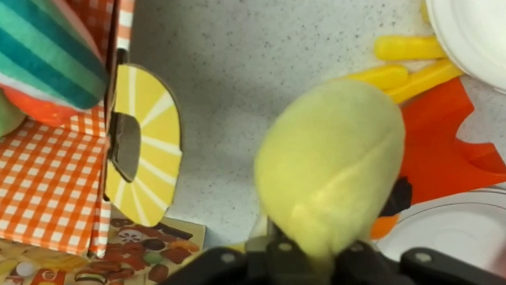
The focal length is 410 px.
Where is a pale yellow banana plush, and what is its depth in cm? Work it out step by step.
Position in the image: (330, 155)
Endpoints: (273, 222), (398, 107)
Apparent size = sqrt((398 - 273)**2 + (222 - 107)**2) = 170 px
Real size ~ 5.8 cm
Distance from the camera = focal length * real size / apparent size = 410 * 5.8 / 170 = 14.0 cm
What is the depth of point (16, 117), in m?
0.260
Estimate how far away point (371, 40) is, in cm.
25.2
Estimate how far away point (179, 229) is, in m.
0.343
